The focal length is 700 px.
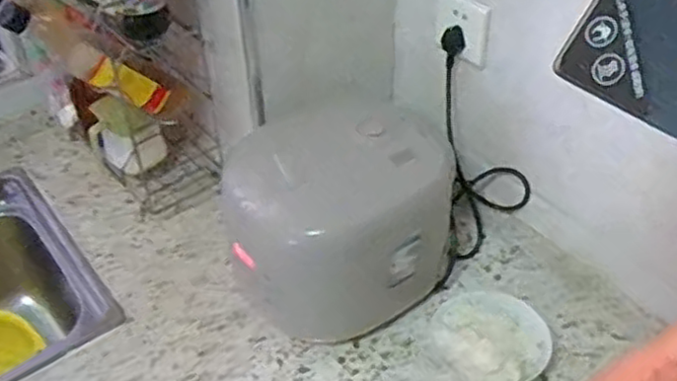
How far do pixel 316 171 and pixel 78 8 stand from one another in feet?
1.429

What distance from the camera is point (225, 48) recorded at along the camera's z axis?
2.981 feet

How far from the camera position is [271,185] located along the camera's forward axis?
2.868 feet

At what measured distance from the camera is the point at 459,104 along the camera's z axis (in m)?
0.930

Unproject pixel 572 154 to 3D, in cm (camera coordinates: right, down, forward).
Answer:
(29.5, -4.5, 88.6)

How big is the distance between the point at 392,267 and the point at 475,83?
0.273m

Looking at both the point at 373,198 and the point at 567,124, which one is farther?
the point at 567,124

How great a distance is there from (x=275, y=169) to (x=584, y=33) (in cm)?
63.1

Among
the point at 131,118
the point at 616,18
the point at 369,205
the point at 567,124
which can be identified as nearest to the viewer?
the point at 616,18

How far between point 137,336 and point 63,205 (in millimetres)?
283

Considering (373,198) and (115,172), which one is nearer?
(373,198)

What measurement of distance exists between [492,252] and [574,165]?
166 mm

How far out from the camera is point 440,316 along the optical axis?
32.69 inches

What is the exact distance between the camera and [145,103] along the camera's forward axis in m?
0.903

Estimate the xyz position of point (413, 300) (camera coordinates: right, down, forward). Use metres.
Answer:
(0.092, 0.135, 0.861)

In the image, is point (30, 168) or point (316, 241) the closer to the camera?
point (316, 241)

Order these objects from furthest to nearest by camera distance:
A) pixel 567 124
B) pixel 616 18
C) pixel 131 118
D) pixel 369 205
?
1. pixel 131 118
2. pixel 567 124
3. pixel 369 205
4. pixel 616 18

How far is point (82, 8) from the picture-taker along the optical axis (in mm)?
985

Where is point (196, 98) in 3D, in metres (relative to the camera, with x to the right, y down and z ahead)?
(-0.195, -0.127, 0.970)

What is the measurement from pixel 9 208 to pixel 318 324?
512 mm

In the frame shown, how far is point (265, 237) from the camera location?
0.838 meters

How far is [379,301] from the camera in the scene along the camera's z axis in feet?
2.735

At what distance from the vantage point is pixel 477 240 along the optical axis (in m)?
0.978
